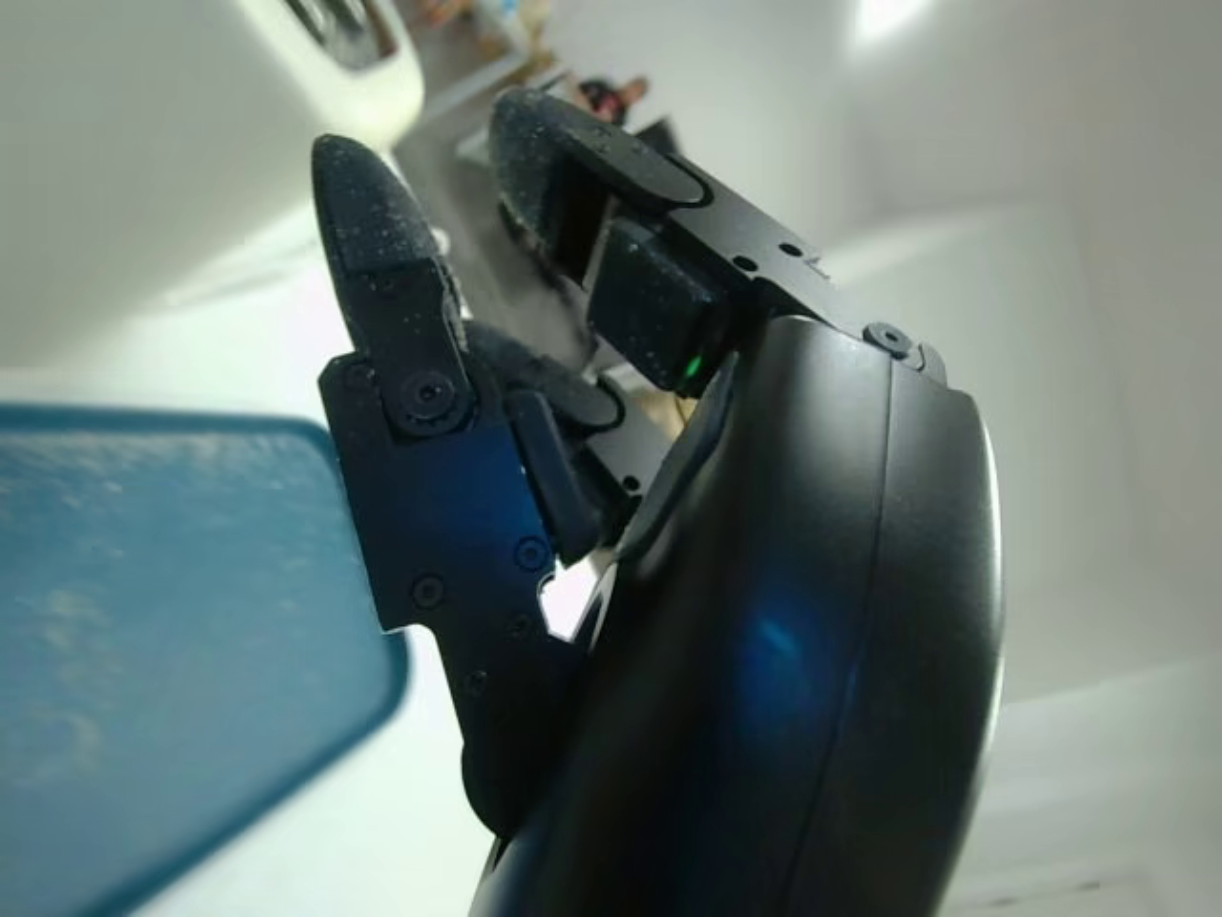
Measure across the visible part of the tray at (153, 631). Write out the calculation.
True span ≈ 16.8 cm
Opposite edges: (204, 417), (204, 853)
Apparent span = 853 - 417 = 436 px
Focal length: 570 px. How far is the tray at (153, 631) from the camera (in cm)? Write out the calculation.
Distance from the camera = focal length × true span / apparent span = 570 × 16.8 / 436 = 22.0 cm
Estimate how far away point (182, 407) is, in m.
0.245
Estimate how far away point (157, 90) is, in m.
0.135
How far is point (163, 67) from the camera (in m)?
0.132
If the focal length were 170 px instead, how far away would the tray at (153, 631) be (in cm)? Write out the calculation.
Distance from the camera = focal length × true span / apparent span = 170 × 16.8 / 436 = 6.6 cm
